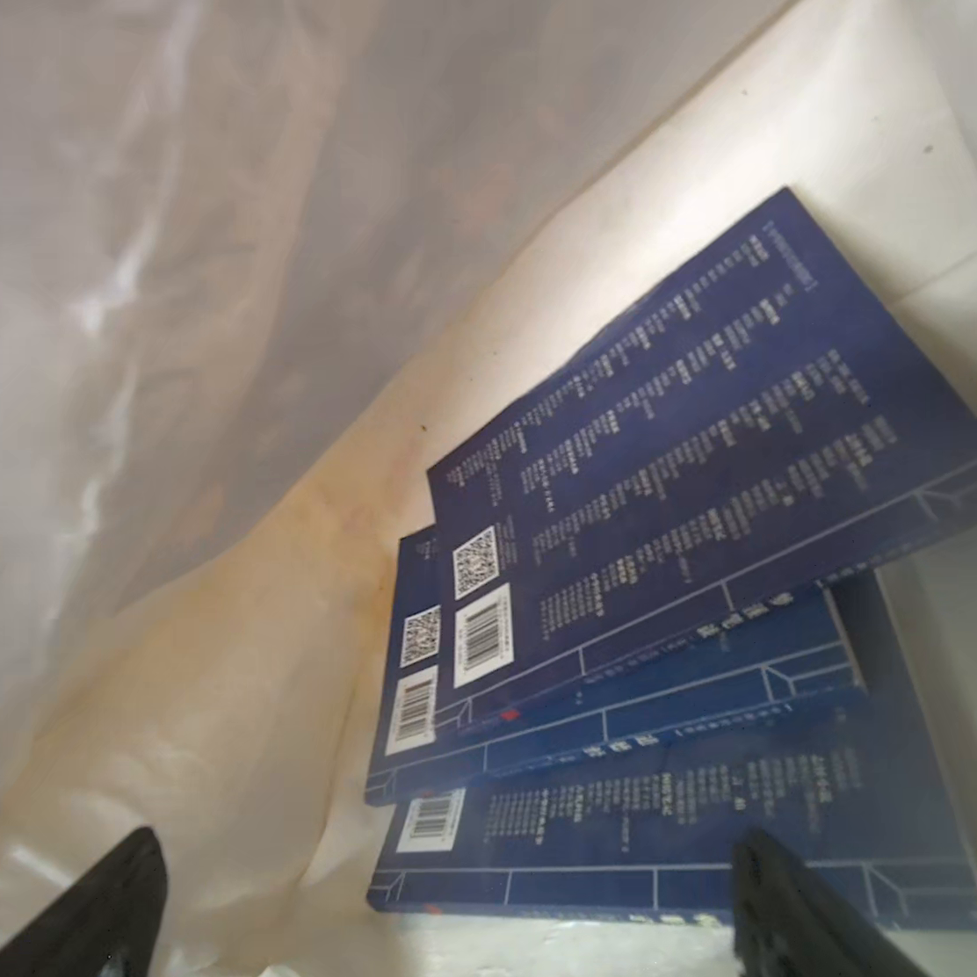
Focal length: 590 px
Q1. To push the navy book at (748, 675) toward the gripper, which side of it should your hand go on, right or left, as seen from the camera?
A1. right

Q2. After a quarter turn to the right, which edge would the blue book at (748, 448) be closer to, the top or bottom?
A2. bottom

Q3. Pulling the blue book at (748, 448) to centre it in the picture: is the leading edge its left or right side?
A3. left

